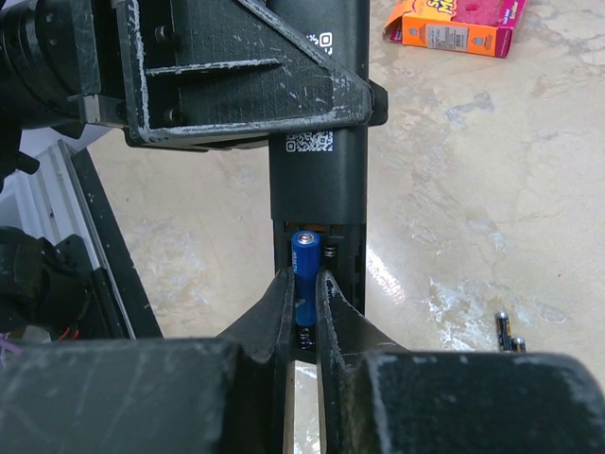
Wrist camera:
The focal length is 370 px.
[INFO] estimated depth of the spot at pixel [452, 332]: 33.9 centimetres
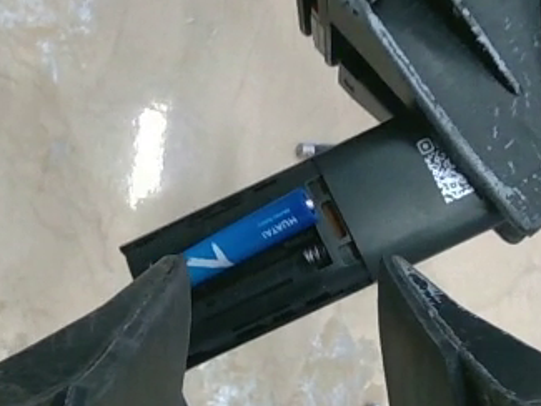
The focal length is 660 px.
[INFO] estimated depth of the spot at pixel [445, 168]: 17.3 centimetres
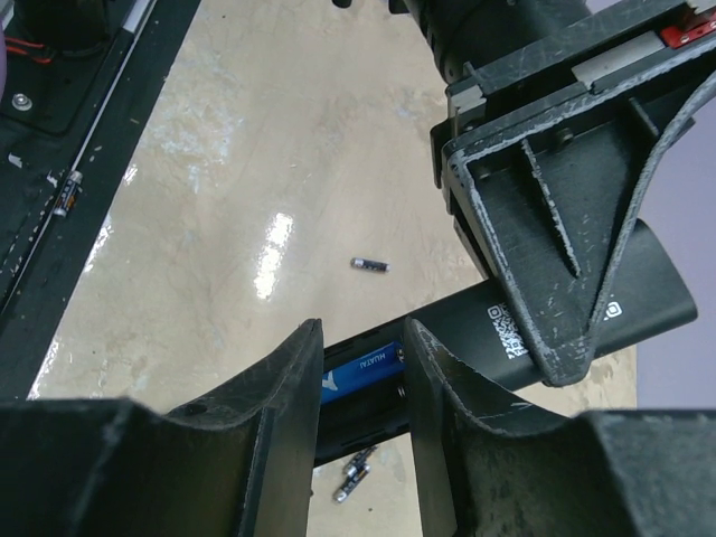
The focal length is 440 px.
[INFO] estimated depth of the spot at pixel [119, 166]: 40.1 centimetres
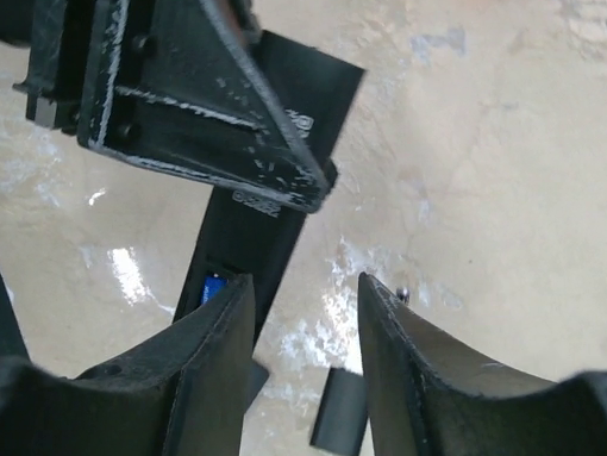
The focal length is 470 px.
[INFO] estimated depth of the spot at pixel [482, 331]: 38.7 centimetres
